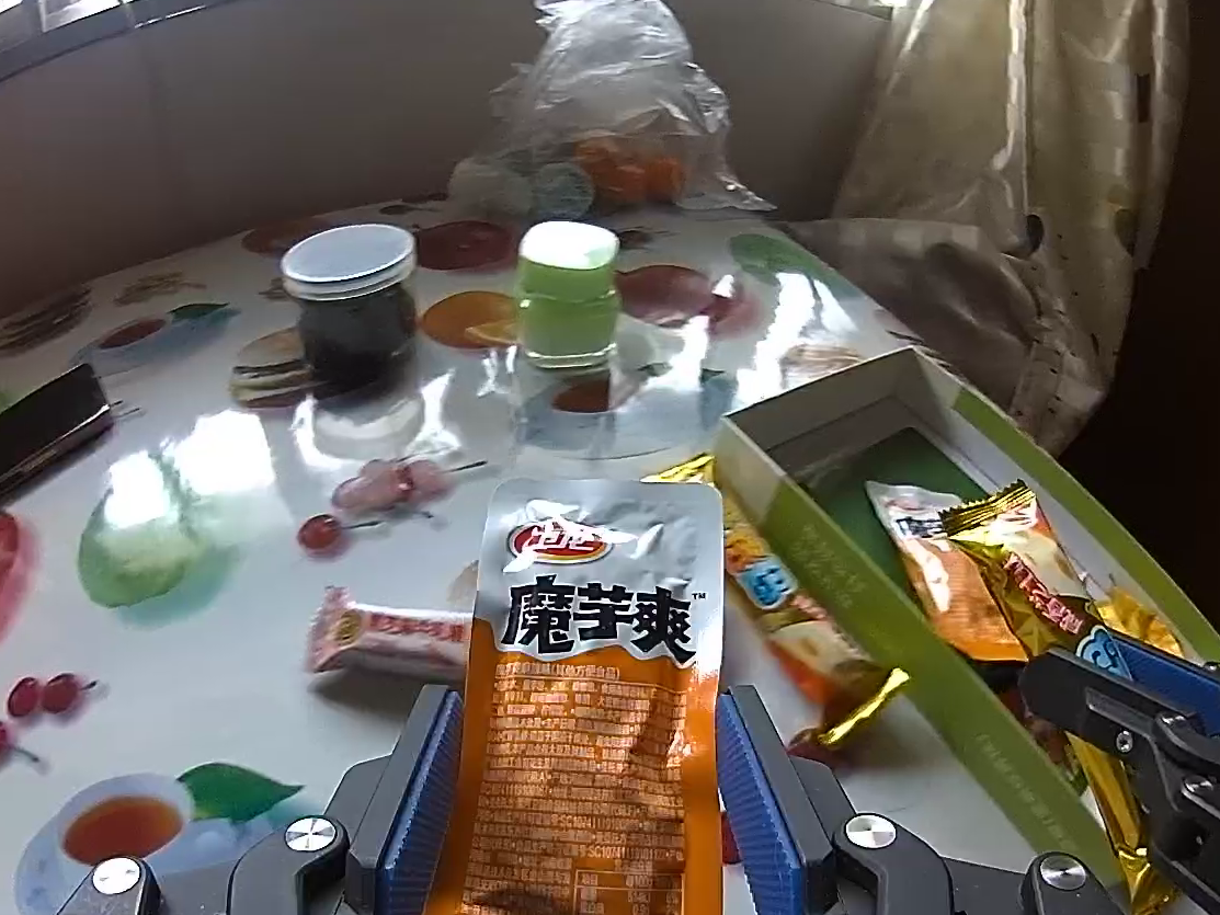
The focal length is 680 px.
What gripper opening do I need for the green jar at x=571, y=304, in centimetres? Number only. 5.0
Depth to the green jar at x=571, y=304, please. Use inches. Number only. 12.5
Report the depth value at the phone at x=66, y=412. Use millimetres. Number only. 292
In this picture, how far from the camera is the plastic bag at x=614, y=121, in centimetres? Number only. 41.9
